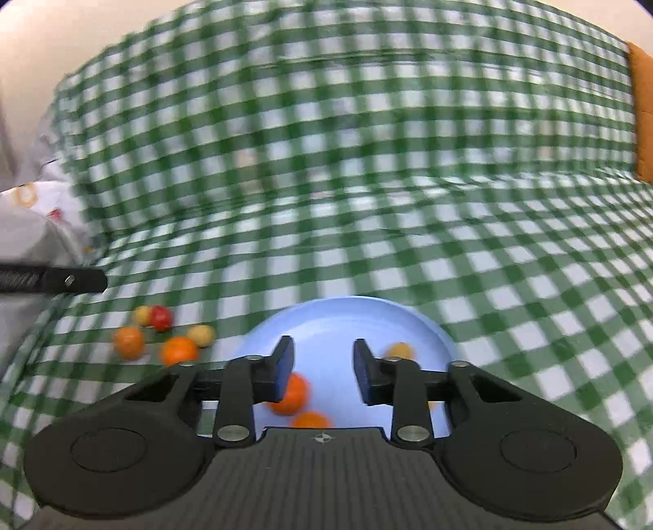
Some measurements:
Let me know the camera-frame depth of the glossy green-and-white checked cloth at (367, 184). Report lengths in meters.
0.531

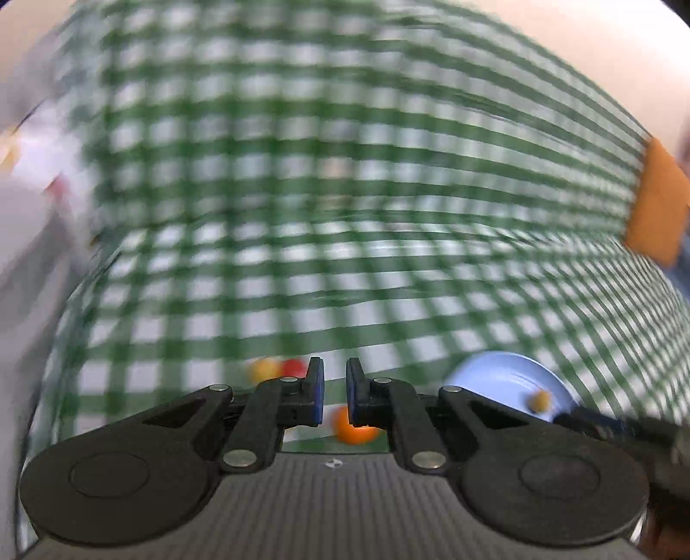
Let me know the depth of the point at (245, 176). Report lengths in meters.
0.425

